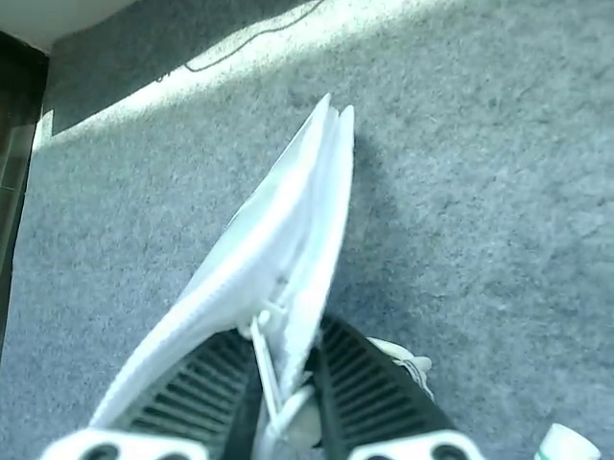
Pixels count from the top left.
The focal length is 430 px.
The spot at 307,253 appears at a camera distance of 4.8 in.
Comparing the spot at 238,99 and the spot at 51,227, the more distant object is the spot at 51,227.
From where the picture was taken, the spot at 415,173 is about 10.0 in away.
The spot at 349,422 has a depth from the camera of 3.4 in.
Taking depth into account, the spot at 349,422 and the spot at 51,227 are 20.3 in apart.
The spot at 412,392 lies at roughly 3.6 in from the camera.
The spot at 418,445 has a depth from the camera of 3.1 in.
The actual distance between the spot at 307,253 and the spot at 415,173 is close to 6.0 in.
